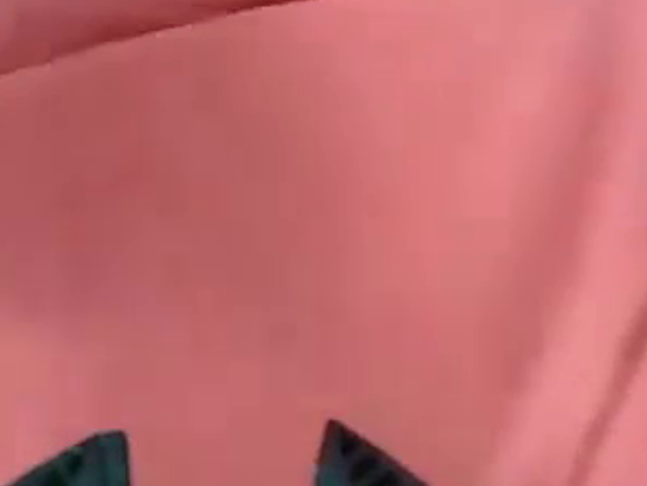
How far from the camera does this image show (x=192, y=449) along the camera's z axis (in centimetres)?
15.8

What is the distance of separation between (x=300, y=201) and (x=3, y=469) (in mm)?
66

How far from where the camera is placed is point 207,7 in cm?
14.7

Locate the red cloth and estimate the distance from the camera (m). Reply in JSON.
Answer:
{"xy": [368, 201], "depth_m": 0.153}

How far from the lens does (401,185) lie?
0.501 ft

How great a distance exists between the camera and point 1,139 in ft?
0.489

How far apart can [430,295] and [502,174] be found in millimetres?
21

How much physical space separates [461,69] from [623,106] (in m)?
0.024

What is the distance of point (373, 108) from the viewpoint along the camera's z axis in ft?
0.494

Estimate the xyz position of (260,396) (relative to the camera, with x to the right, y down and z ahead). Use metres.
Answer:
(-0.010, 0.025, 0.157)

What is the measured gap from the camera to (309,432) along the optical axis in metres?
0.159

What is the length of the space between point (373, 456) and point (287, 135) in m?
0.052

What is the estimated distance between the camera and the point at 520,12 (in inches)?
5.89

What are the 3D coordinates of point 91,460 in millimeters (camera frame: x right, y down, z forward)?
(-28, 27, 118)

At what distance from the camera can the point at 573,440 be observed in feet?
0.527
